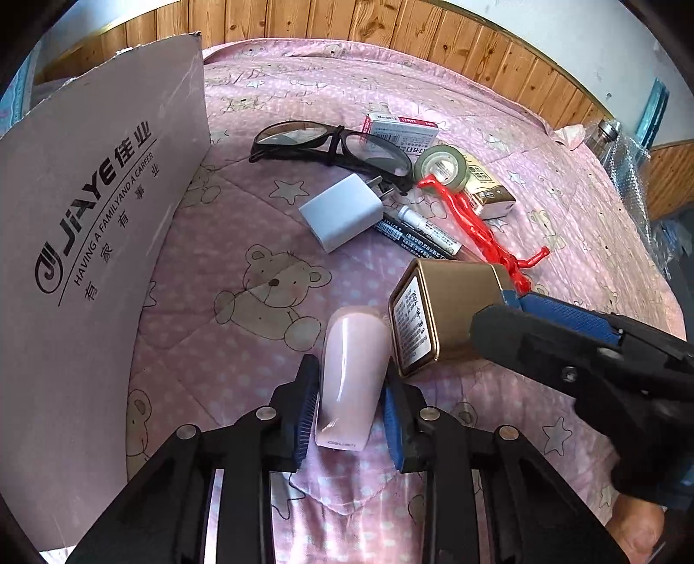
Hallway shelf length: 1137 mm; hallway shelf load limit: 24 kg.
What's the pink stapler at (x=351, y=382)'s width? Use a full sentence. To fit around the pink stapler at (x=351, y=382), the fingers should spread 2.2 cm.
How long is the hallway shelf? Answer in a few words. 1137 mm
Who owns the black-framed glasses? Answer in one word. Unknown
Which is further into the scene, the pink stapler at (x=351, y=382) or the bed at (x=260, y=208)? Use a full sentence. Of the pink stapler at (x=351, y=382) and the bed at (x=260, y=208), the more distant from the viewpoint is the bed.
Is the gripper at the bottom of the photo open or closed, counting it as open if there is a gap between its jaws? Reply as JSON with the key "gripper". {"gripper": "open"}
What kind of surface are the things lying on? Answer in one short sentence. They are lying on a pink quilted cloth with teddy bears and stars on it.
